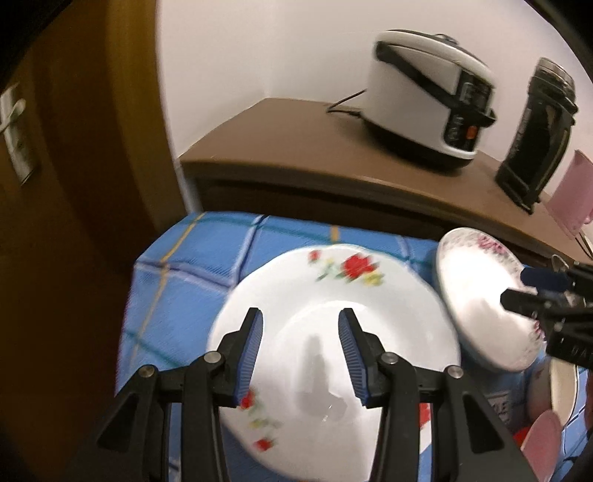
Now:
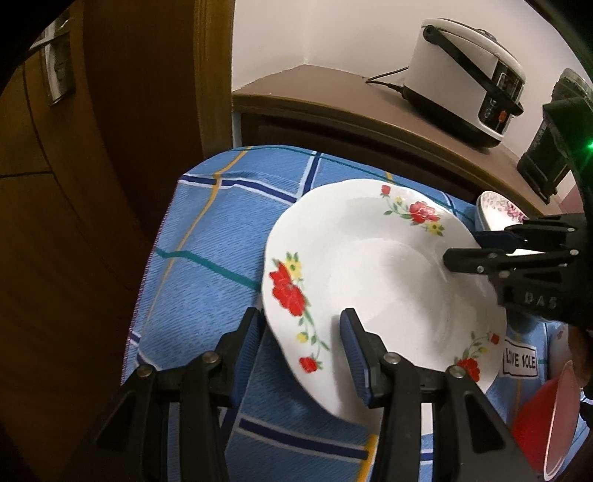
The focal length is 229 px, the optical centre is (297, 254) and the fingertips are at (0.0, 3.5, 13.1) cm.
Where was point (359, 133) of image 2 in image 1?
[307, 186]
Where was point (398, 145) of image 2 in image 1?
[349, 193]
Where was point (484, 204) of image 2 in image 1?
[448, 246]
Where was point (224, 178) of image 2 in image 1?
[170, 265]
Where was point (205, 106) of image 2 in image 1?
[149, 185]
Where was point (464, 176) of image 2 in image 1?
[426, 213]
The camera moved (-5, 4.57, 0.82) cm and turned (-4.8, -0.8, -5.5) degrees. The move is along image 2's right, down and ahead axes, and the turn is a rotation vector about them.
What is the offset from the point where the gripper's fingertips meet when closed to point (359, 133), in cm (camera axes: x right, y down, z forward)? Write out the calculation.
Match in image 1: (307, 186)
Lens distortion: too large to triangulate
Estimated depth ≈ 22.6 cm
Right of the camera ≈ 7.0 cm
Down from the camera ≈ -13.8 cm
Offset = (right, down, depth) - fingertips = (7.0, -13.8, 22.6) - (0.0, 3.5, 13.1) = (7.0, -17.3, 9.5) cm
Would closing now pinch that exact spot? no
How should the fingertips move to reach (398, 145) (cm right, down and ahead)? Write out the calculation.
Match in image 1: (349, 193)
Lens distortion: too large to triangulate
Estimated depth ≈ 22.2 cm
Right of the camera ≈ 11.6 cm
Down from the camera ≈ -12.6 cm
Offset = (right, down, depth) - fingertips = (11.6, -12.6, 22.2) - (0.0, 3.5, 13.1) = (11.6, -16.1, 9.1) cm
Would closing now pinch that exact spot? no
